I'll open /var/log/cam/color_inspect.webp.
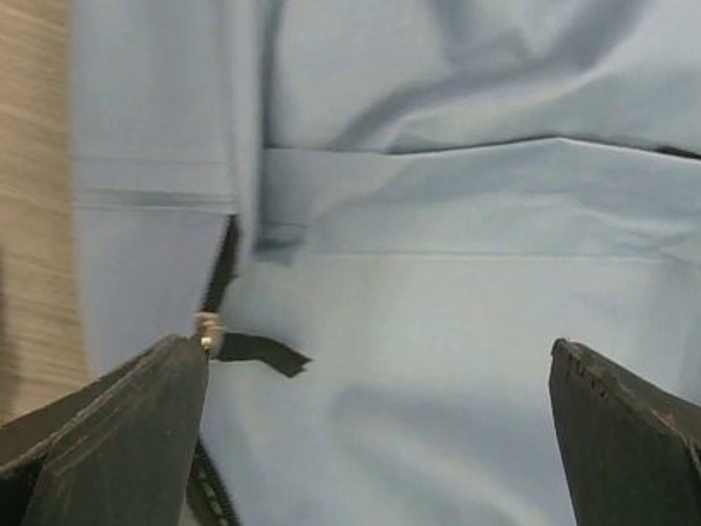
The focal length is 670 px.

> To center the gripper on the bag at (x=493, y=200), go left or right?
right
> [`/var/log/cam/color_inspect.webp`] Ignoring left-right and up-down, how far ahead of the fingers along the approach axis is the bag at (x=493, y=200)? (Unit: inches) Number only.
4.0
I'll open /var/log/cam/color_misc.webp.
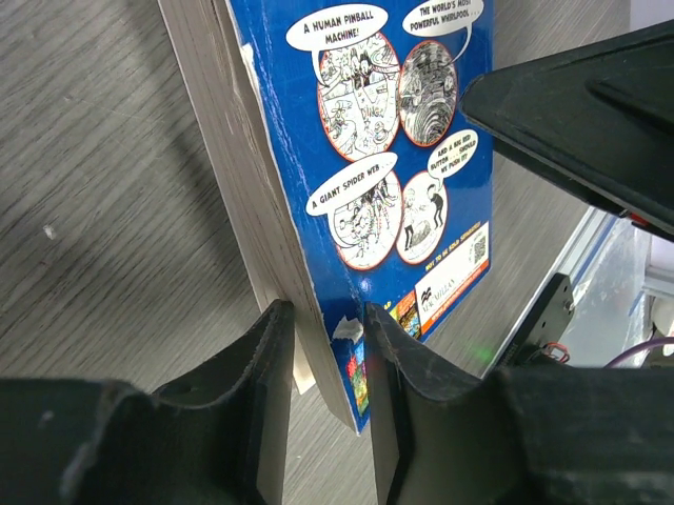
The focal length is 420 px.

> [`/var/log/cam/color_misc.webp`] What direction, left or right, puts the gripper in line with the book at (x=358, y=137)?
right
